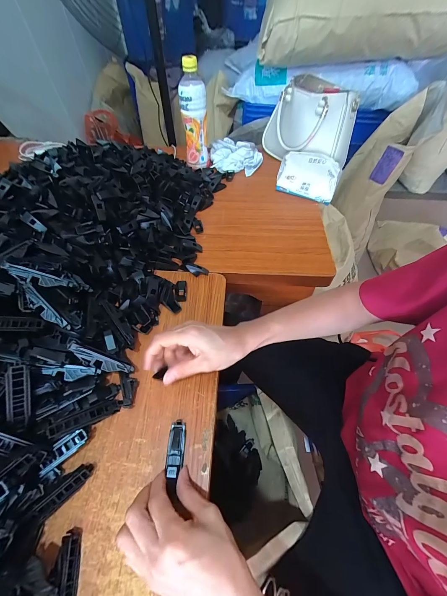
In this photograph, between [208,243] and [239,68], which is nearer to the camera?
[208,243]

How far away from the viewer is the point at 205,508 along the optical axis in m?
0.237

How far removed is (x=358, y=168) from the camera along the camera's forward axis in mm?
819

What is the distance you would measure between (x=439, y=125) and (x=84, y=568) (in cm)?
111.1

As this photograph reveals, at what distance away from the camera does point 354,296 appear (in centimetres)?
36.0

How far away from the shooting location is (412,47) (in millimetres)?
749

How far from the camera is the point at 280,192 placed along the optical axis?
59.9 centimetres

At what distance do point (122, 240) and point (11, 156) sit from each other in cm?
68.0

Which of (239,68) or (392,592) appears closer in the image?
(392,592)

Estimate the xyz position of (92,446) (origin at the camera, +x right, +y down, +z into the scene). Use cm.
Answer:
(-15.6, 17.7, 29.7)

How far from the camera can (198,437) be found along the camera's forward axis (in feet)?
0.993

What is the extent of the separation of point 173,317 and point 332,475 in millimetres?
380

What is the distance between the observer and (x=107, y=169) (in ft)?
1.594

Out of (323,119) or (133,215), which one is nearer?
(133,215)

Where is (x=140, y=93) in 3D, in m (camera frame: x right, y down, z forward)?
(-0.461, -1.137, 1.389)

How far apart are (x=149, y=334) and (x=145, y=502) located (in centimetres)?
20.4

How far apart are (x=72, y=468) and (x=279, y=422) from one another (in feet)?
1.178

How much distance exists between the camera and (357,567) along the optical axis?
327 mm

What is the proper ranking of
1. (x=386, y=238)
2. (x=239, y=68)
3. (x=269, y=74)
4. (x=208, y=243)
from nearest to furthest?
(x=208, y=243), (x=269, y=74), (x=386, y=238), (x=239, y=68)

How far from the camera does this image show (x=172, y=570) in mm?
197

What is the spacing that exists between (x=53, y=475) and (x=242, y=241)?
446 millimetres

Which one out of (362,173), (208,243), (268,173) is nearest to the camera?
(208,243)

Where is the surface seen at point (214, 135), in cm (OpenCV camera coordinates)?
(-4.0, -72.8, 111.6)
